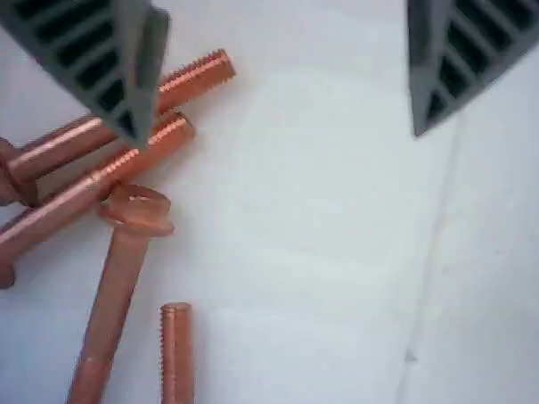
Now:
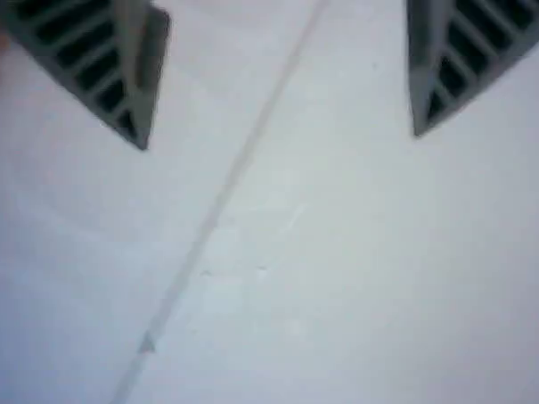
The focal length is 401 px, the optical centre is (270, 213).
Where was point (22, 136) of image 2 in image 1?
out of view
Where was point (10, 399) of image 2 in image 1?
out of view
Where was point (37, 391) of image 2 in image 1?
out of view
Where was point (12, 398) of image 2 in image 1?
out of view
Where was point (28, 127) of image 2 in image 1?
out of view
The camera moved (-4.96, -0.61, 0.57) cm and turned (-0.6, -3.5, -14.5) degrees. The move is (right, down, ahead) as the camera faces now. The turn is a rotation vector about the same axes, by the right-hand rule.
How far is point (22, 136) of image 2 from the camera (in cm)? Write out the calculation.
Same point in image 1: out of view, so can't triangulate
Estimated depth ≈ 26.3 cm
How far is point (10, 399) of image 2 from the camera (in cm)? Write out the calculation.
Same point in image 1: out of view, so can't triangulate
Estimated depth ≈ 23.9 cm
